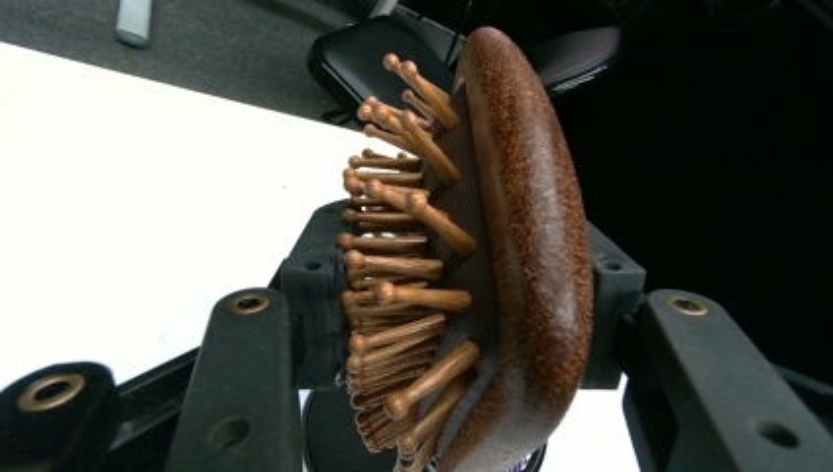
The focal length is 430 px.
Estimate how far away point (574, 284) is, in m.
0.064
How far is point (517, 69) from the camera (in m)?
0.081
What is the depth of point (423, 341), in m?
0.083
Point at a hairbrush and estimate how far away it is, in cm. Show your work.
Location: (466, 297)
Edges: (345, 253), (588, 245)
Size in the image = sqrt((588 - 345)**2 + (253 - 245)**2) = 243 px
True size ~ 4.5 cm
Distance = focal length * true size / size in the image = 430 * 4.5 / 243 = 8.0 cm
